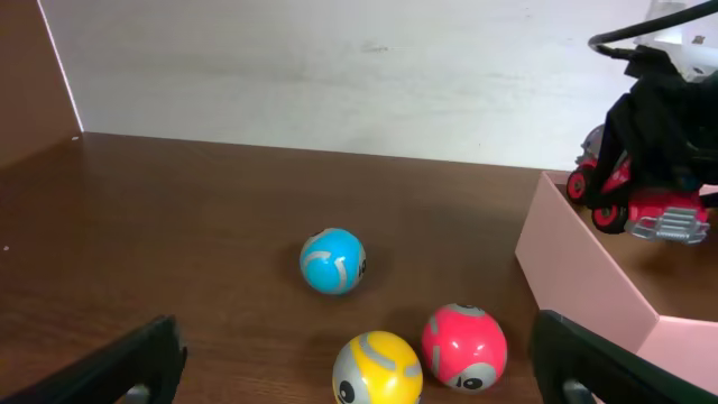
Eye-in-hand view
TCP approach offset of the yellow ball (cm):
7.9
shift to point the jaws at the yellow ball (cm; use signs: + is right and up):
1.1, -11.8
